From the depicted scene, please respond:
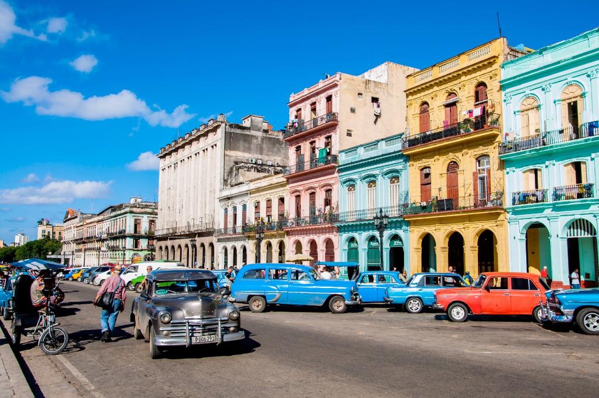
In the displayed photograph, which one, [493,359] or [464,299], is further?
[464,299]

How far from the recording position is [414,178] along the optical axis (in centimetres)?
3131

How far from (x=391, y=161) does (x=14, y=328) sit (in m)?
25.6

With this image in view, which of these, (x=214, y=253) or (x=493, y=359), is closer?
(x=493, y=359)

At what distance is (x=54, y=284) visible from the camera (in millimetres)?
12297

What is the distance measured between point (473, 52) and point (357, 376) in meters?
24.5

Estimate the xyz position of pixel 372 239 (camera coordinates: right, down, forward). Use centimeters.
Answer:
(481, 262, 3425)

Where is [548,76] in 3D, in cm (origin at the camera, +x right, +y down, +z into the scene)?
(1198, -587, 2517)

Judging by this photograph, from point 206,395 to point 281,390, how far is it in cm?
106

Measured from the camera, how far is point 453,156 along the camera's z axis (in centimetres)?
2919

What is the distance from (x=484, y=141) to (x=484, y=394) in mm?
22208

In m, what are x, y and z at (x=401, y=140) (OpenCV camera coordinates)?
(6.31, -3.64, 32.34)

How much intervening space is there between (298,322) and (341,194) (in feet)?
69.6

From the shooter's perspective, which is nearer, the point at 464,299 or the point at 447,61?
the point at 464,299

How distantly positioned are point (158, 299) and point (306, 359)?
3230 mm

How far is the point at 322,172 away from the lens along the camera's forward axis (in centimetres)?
3894

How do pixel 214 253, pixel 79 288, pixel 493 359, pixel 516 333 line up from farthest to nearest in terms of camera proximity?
pixel 214 253, pixel 79 288, pixel 516 333, pixel 493 359

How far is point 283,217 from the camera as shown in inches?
1682

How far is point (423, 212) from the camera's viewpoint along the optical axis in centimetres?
3025

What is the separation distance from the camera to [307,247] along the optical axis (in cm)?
3966

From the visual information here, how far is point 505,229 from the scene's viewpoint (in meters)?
26.2

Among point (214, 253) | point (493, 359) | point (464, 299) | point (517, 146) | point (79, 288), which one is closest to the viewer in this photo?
point (493, 359)

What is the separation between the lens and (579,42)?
24.2 meters
